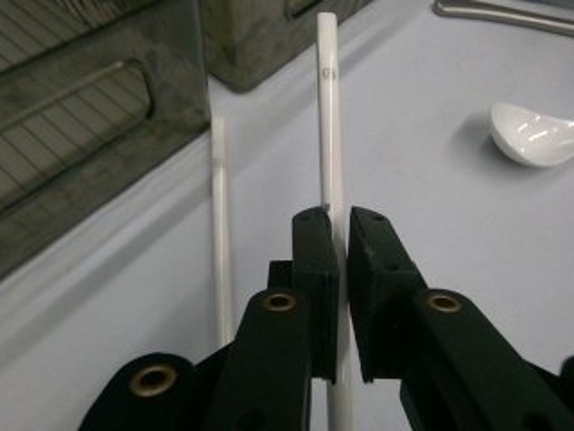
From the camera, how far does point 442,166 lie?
211 millimetres

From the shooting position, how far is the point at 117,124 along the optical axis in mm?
160

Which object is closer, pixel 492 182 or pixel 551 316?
pixel 551 316

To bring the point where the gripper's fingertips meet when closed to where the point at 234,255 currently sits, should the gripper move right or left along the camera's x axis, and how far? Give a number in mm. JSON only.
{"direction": "left", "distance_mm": 38}

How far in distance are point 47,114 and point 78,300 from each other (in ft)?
0.252

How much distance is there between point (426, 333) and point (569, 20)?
325mm

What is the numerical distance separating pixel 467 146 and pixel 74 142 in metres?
0.197

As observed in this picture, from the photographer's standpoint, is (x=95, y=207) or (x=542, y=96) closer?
(x=95, y=207)

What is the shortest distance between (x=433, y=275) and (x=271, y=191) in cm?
8.8

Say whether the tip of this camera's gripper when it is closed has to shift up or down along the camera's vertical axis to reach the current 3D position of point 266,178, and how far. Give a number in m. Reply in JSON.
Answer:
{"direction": "up", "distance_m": 0.026}

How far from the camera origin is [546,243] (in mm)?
192

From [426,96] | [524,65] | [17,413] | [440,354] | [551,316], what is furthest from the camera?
[524,65]

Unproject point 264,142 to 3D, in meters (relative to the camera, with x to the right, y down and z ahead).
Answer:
(-0.012, -0.039, 0.211)

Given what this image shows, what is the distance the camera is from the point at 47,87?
12.6 cm

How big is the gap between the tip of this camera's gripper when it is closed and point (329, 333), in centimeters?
3.8

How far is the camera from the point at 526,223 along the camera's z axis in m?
0.197

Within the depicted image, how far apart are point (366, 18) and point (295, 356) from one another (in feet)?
0.877

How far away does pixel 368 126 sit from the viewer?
221 mm

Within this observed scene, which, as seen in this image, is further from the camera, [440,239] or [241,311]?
[440,239]

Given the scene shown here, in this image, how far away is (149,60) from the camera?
151mm

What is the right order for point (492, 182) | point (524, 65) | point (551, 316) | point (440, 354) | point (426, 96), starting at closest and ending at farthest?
point (440, 354) → point (551, 316) → point (492, 182) → point (426, 96) → point (524, 65)

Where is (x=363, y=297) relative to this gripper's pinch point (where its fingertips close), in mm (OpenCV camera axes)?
(2, 10, -30)

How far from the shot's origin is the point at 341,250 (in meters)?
0.099

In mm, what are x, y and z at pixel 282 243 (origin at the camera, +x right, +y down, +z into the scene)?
(-2, 13, 183)

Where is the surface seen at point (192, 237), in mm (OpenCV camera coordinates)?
(-43, 10, 182)

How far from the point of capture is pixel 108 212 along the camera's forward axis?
18.5 cm

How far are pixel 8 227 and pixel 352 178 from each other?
0.495 feet
